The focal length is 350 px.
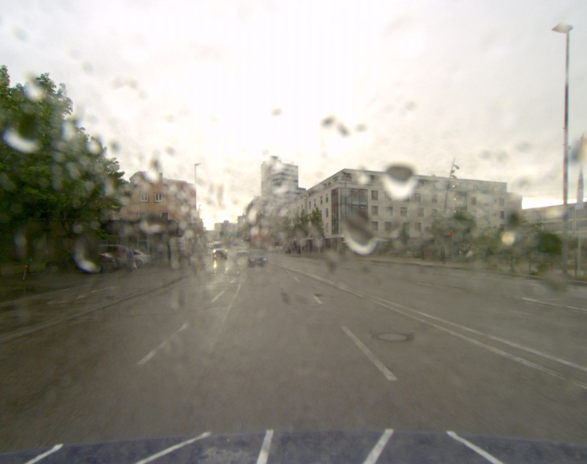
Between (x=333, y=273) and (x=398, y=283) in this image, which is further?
(x=333, y=273)

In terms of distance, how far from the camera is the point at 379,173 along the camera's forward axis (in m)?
72.9

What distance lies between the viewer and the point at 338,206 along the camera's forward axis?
222 feet

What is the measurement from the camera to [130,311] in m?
10.1

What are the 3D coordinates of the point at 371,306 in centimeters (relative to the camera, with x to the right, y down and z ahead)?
(221, 214, 1020)

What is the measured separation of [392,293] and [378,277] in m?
5.66

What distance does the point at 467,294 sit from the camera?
12018 millimetres

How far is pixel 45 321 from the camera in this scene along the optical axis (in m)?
8.34

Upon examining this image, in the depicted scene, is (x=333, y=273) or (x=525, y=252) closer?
(x=333, y=273)

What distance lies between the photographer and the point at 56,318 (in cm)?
877

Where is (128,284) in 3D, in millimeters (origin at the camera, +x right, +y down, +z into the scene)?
(-8116, 2564, 16633)

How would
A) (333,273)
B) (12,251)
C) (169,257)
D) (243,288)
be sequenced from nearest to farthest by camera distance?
1. (243,288)
2. (333,273)
3. (12,251)
4. (169,257)

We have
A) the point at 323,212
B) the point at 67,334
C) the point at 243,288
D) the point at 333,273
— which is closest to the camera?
the point at 67,334

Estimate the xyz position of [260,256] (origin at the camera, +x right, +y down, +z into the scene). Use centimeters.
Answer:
(-292, 215, 3019)

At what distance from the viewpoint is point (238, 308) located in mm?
10084

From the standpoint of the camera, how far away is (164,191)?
49656 mm

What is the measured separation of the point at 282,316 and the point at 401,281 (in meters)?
9.14

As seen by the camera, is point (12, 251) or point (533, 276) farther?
point (12, 251)

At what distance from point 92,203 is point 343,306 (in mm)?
25880

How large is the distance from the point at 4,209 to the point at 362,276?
17158mm

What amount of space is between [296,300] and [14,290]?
37.0ft

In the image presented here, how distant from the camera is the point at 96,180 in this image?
26.8 metres

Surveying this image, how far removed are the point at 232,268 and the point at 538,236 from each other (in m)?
32.7
